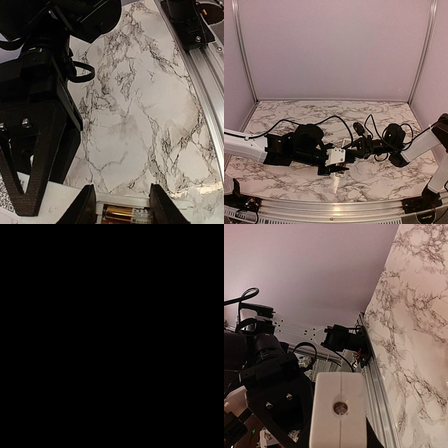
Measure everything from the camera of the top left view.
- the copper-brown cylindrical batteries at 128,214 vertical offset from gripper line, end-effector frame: down by 1.4 cm
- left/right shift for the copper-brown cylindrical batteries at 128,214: right by 0.3 cm
